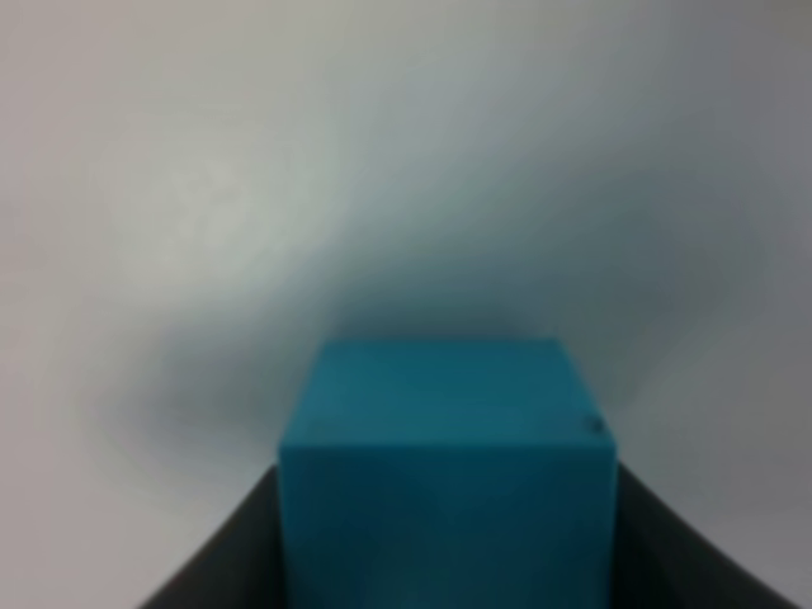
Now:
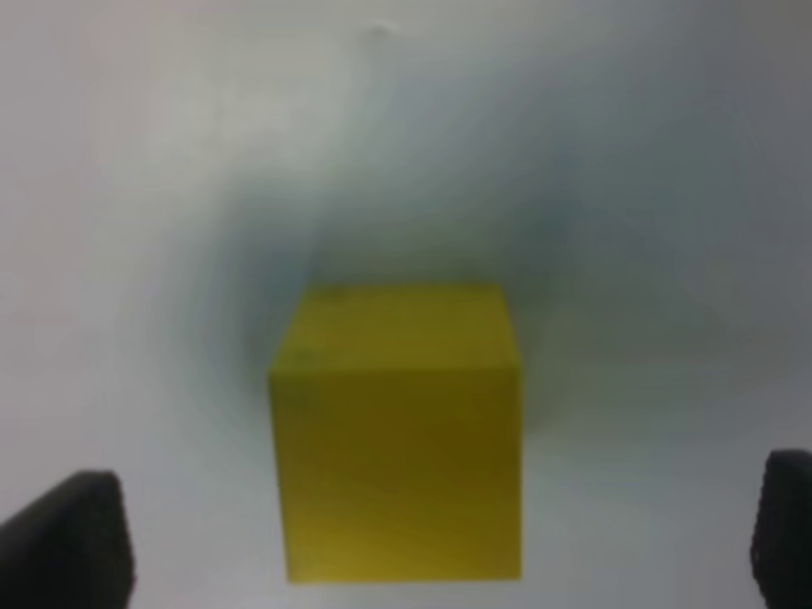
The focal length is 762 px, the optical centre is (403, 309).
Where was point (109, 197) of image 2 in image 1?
out of view
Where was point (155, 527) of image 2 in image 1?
out of view
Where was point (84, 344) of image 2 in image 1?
out of view
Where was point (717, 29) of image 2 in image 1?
out of view
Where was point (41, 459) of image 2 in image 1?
out of view
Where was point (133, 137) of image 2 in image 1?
out of view
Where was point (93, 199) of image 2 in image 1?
out of view
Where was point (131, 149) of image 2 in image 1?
out of view
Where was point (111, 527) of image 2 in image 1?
on the gripper
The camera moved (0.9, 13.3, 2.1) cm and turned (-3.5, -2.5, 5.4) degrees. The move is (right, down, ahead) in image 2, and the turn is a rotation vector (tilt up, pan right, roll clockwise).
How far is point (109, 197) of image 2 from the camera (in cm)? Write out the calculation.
In image 1: out of view, so can't triangulate
Estimated depth: about 14.3 cm
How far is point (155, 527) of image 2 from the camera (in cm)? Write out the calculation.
In image 1: out of view, so can't triangulate
Estimated depth: about 16.3 cm
